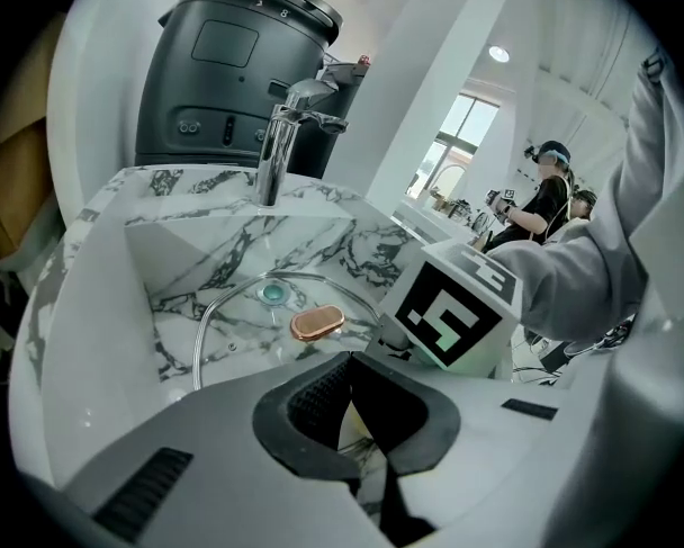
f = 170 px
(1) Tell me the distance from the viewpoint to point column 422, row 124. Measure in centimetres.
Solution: 40.5 centimetres
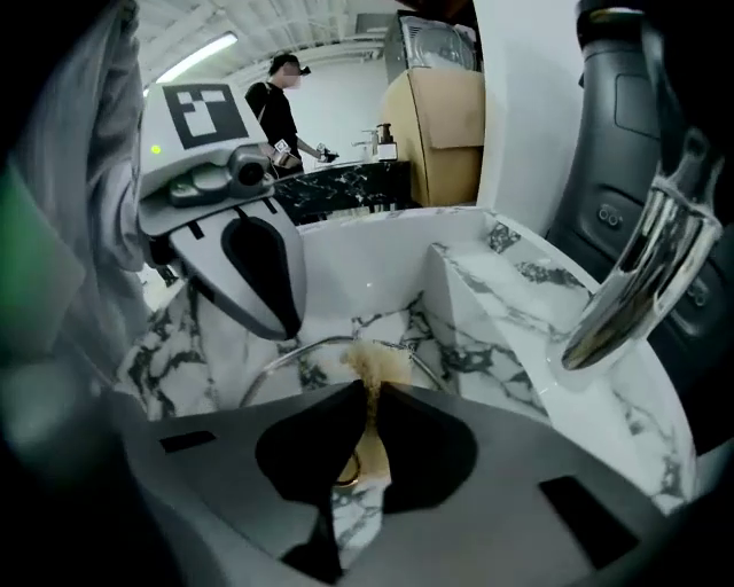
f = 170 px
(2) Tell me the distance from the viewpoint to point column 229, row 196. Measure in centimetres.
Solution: 9.8 centimetres
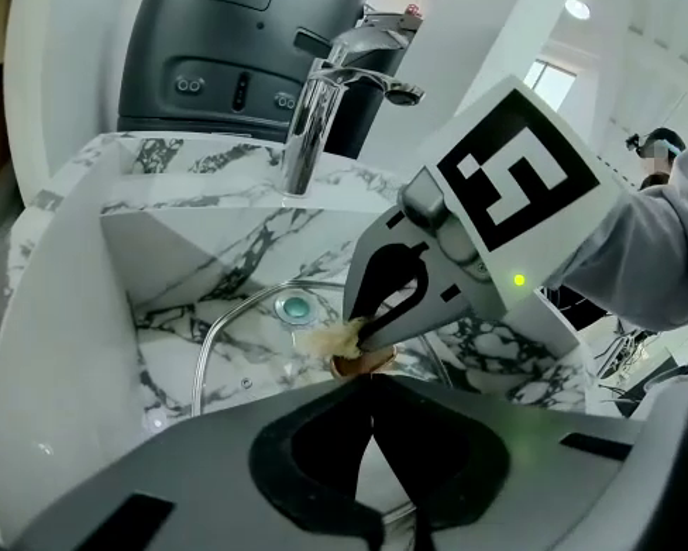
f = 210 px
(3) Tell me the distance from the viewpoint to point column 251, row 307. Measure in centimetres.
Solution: 28.1 centimetres
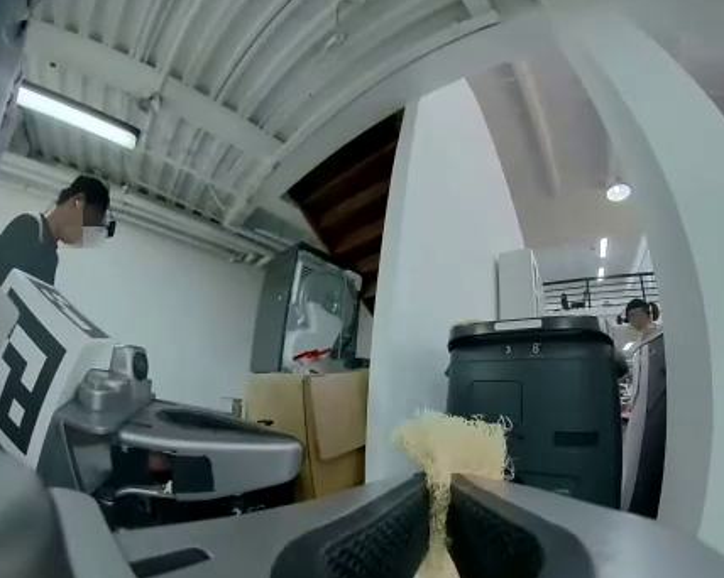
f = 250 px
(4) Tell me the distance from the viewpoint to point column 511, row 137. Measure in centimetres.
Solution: 234.8 centimetres
